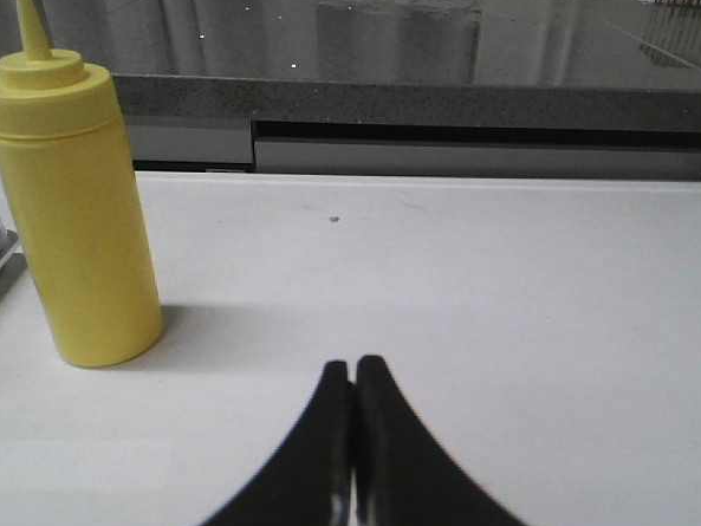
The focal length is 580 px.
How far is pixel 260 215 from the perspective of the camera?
1.670 ft

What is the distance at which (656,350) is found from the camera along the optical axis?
370 mm

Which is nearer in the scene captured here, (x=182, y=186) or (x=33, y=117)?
(x=33, y=117)

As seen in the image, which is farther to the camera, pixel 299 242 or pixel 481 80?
pixel 481 80

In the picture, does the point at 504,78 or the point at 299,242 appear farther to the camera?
the point at 504,78

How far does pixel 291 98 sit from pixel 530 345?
0.308 m

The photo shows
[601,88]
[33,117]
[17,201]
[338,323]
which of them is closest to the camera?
[33,117]

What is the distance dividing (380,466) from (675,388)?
32.7 cm

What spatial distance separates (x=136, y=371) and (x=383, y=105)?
32.2 cm

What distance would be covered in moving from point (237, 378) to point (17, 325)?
0.151 m

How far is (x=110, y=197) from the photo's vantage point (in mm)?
299

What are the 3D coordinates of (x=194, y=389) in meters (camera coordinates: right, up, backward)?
(-0.088, -0.071, -0.332)

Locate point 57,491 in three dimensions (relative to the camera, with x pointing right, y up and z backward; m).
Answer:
(-0.136, -0.106, -0.277)

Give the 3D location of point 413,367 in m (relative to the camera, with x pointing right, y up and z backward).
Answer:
(0.038, -0.063, -0.353)

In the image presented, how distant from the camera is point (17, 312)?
0.384 m

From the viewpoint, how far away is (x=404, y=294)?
0.415 m

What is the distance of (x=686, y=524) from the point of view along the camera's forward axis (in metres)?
0.270

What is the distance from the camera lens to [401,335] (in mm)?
377

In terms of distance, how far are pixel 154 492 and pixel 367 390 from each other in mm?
220

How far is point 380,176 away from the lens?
0.579 m

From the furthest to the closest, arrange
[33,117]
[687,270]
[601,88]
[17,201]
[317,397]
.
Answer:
[601,88]
[687,270]
[17,201]
[33,117]
[317,397]

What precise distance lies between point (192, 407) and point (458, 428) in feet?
0.472

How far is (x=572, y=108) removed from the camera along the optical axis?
0.534 metres
